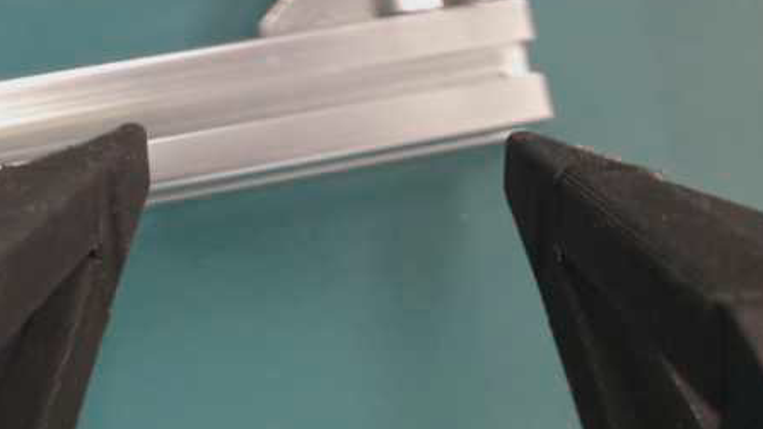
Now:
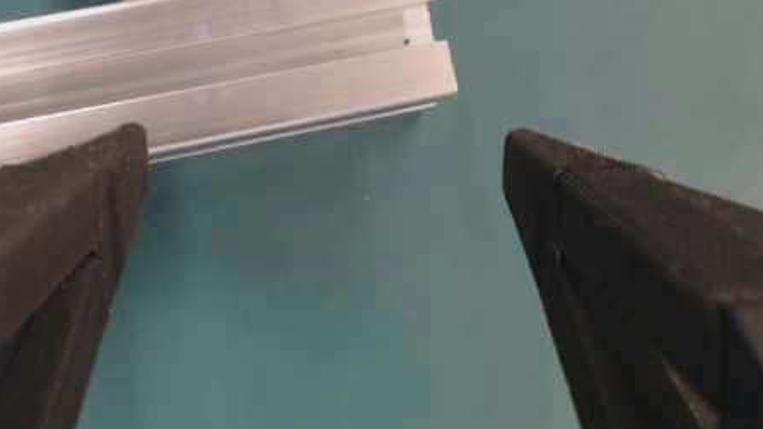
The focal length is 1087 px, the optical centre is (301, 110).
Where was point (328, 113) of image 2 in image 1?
[433, 135]
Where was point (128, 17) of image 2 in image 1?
[267, 47]
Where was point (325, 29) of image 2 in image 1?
[433, 64]
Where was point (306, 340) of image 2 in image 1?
[404, 338]
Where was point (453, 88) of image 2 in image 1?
[546, 114]
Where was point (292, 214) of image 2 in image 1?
[396, 227]
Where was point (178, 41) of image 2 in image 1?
[308, 69]
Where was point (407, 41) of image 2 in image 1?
[503, 74]
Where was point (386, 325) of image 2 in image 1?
[476, 329]
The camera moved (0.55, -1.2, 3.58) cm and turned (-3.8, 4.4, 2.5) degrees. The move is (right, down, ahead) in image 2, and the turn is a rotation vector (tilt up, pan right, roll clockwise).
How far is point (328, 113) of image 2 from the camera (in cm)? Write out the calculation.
Same point in image 1: (433, 135)
Lens distortion: small
With the camera's turn undone = (433, 135) rotated by (3.8, -4.4, -2.5) degrees = (348, 59)
Shift in y = 59 - 113 = -54 px
Pixels from centre = 59 - 110 = -51 px
Depth = (focal length · move down - pixels from centre · move ahead) / shift = (1087 · (-1.2) - (-51) · 3.58) / (-54) = (-1304.4 - (-182.58)) / (-54) = -1121.82 / (-54) = 20.8 cm
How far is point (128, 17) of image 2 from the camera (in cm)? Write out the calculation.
Same point in image 1: (267, 47)
Lens distortion: small
With the camera's turn undone = (267, 47) rotated by (3.8, -4.4, -2.5) degrees = (178, -23)
Shift in x = 178 - 128 = 50 px
Pixels from centre = 178 - 301 = -123 px
Depth = (focal length · move right - pixels from centre · move ahead) / shift = (1087 · 0.55 - (-123) · 3.58) / 50 = (597.85 - (-440.34)) / 50 = 1038.19 / 50 = 20.8 cm
